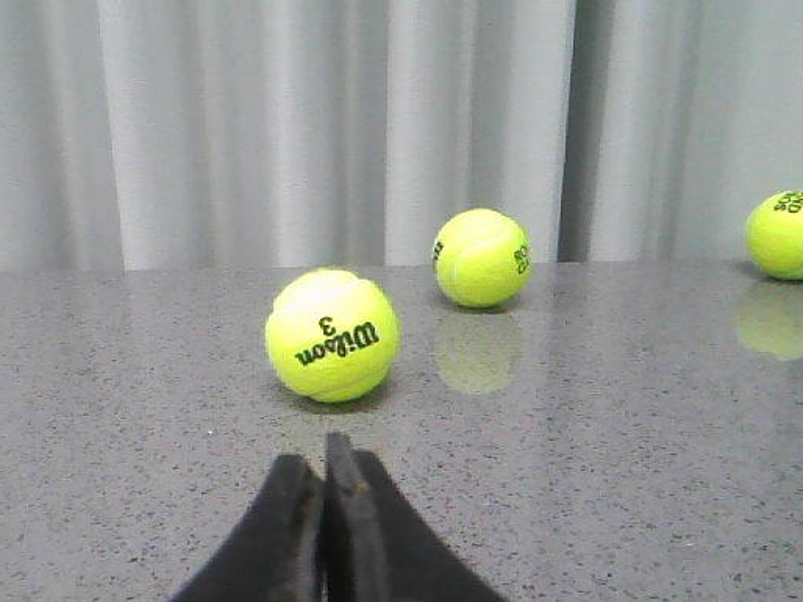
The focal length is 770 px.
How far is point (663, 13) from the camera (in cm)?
59.2
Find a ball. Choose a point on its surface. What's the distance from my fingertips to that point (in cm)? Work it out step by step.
Where the fingertips would meet: pixel (318, 550), depth ≈ 11.6 cm
Ball: pixel (331, 332), depth ≈ 35.8 cm
Ahead = object depth − fingertip depth = 35.8 − 11.6 = 24.2 cm
Right of the fingertips ≈ 0.5 cm
Down from the fingertips ≈ -3.3 cm
Total distance = √(ahead² + right² + down²) = √(24.2² + 0.5² + (-3.3)²) = 24.4 cm
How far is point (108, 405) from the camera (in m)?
0.394
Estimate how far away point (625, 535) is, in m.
0.279
